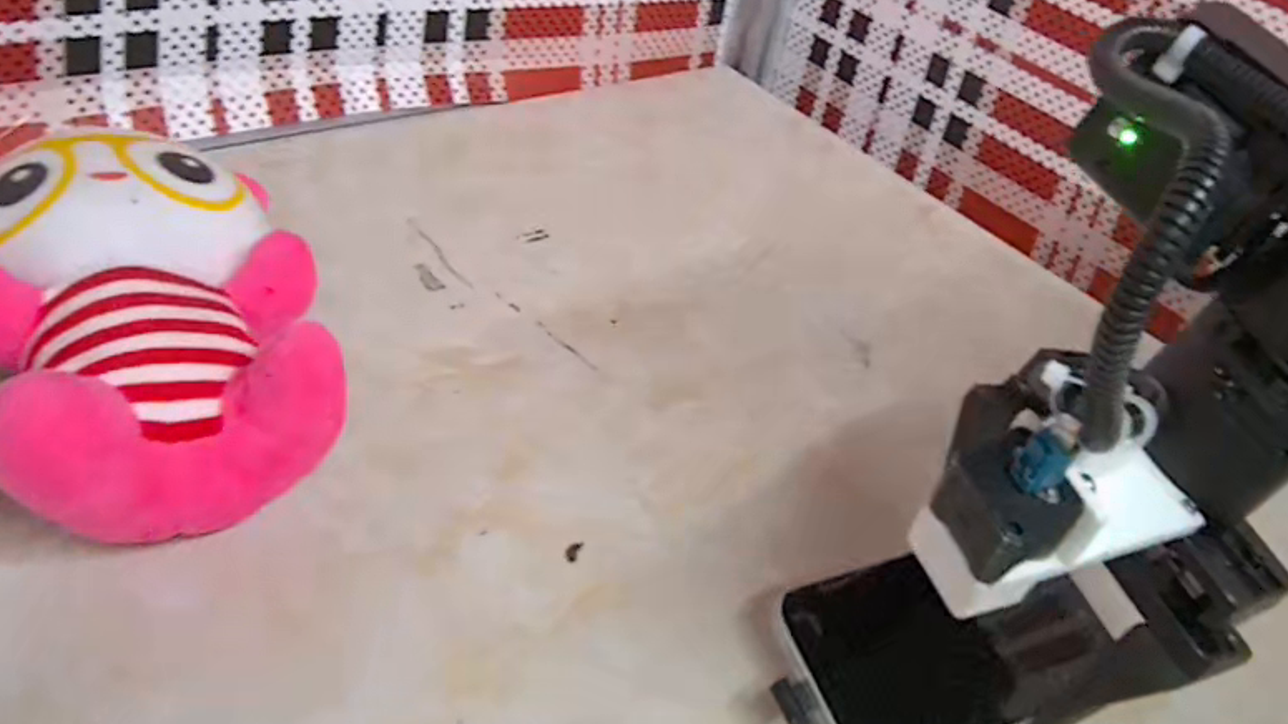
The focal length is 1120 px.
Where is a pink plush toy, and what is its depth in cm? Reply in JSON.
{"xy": [113, 269], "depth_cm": 40.4}
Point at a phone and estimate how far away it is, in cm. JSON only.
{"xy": [901, 670], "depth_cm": 41.1}
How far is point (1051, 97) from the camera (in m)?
0.797
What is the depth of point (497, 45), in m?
0.808
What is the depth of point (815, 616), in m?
0.419
